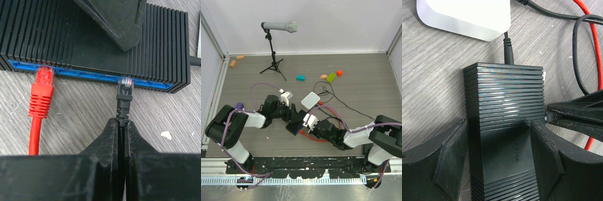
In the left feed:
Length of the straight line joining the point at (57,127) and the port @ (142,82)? 7.5 cm
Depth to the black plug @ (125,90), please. 13.3 cm
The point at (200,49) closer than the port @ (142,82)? no
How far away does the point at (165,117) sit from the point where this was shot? 15.8 cm
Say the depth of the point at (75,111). 15.0 cm
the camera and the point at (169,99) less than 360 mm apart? yes
